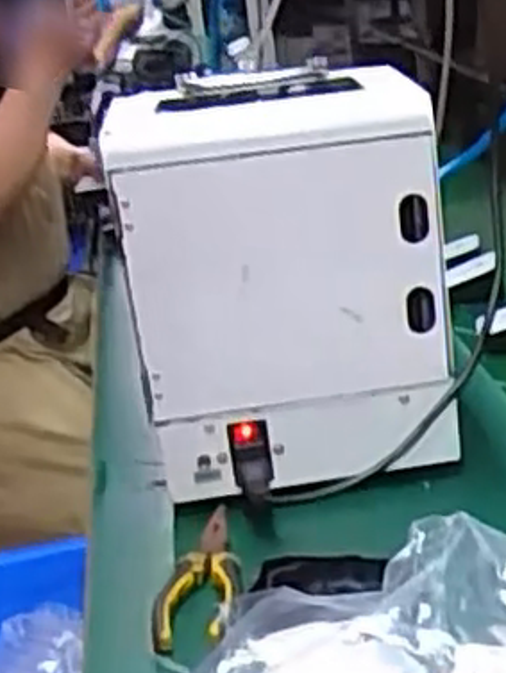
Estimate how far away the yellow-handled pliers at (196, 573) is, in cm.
71.8
